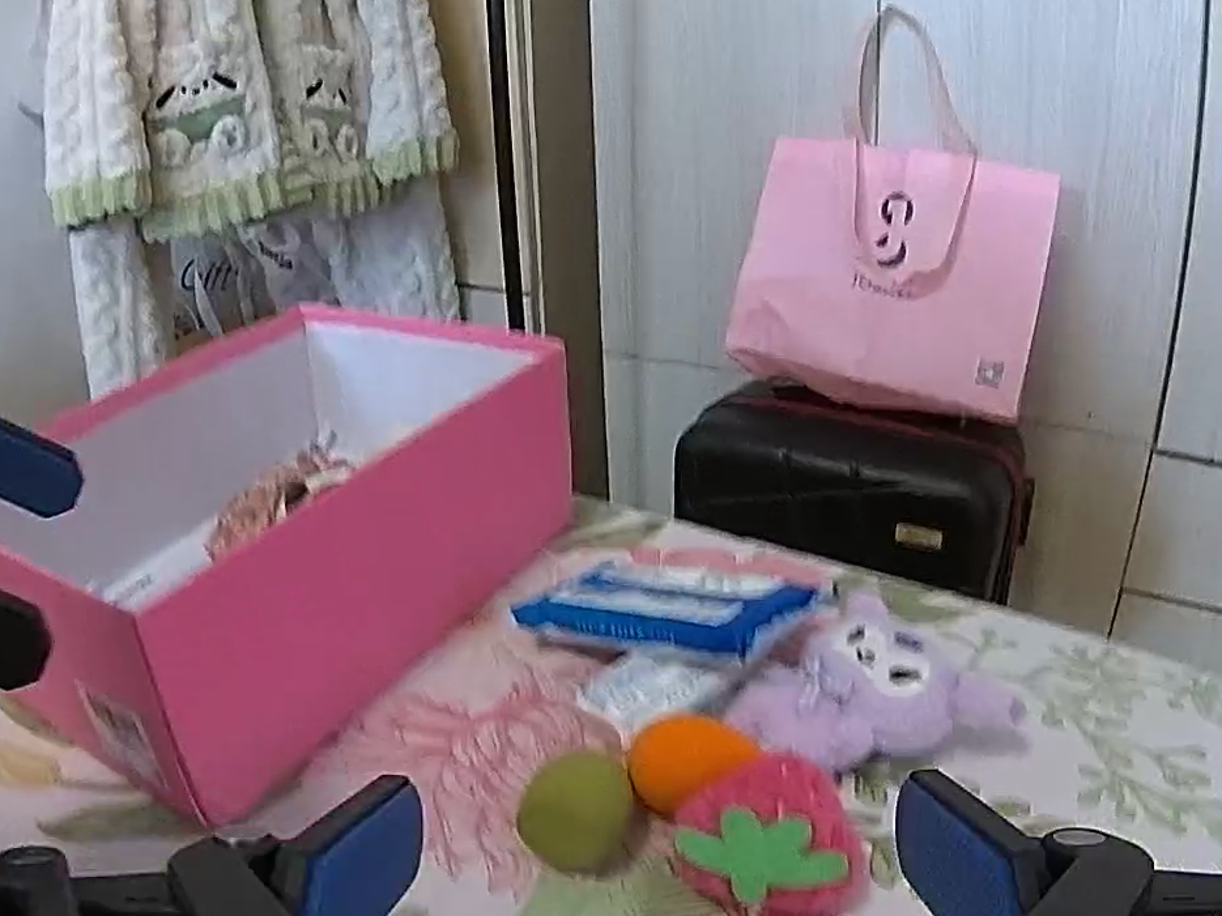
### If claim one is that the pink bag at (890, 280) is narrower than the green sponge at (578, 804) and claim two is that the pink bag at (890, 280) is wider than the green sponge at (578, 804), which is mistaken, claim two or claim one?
Claim one.

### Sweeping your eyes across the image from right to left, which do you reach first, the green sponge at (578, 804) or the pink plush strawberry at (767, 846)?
The pink plush strawberry.

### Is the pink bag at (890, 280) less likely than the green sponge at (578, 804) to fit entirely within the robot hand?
Yes.

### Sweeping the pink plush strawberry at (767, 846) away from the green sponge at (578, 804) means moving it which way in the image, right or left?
Right.

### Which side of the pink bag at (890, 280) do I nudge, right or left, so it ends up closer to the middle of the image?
Right.

